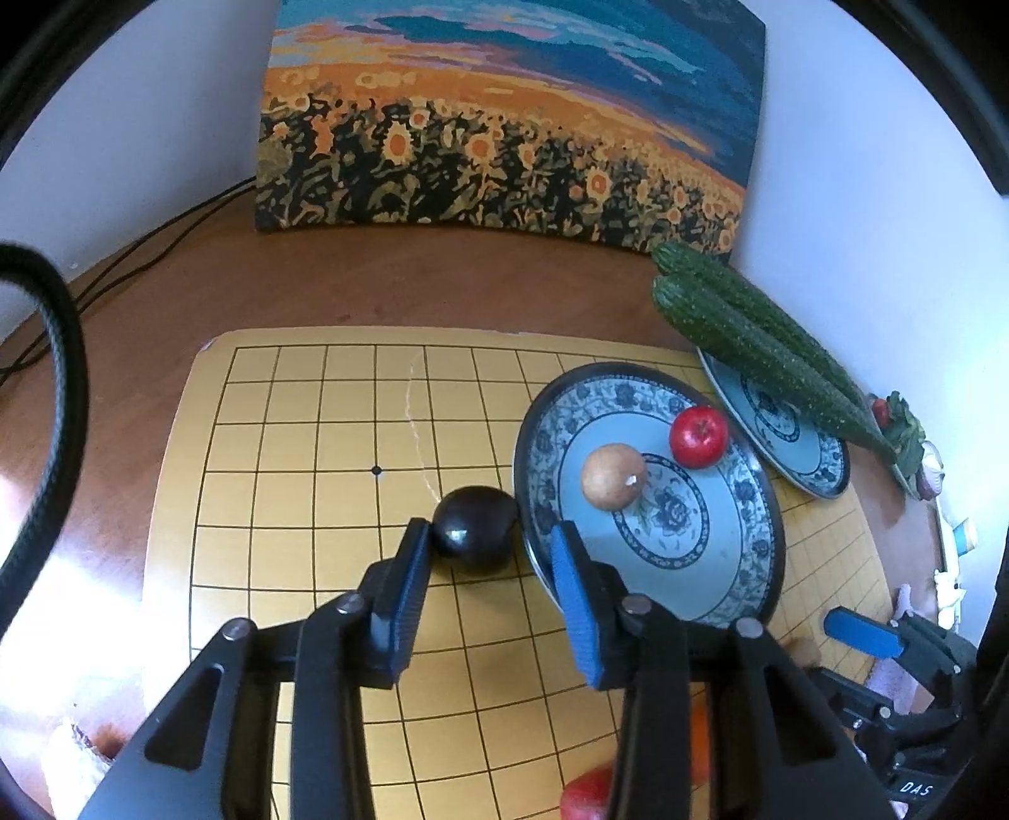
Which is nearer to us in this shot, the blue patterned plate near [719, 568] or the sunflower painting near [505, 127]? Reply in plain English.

Weighing the blue patterned plate near [719, 568] against the sunflower painting near [505, 127] for camera distance, the nearer is the blue patterned plate.

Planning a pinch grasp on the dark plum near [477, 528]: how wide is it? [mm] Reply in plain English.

The width across the dark plum near [477, 528] works out to 26 millimeters.

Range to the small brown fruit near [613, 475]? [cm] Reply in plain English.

The camera sees the small brown fruit near [613, 475] at a depth of 13.1 centimeters.

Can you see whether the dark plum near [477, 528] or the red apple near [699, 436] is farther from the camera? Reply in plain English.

Given the dark plum near [477, 528] and the red apple near [699, 436], the farther one from the lens is the red apple.

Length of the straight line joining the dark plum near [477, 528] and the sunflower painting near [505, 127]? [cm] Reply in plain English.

The dark plum near [477, 528] and the sunflower painting near [505, 127] are 28.4 centimeters apart.

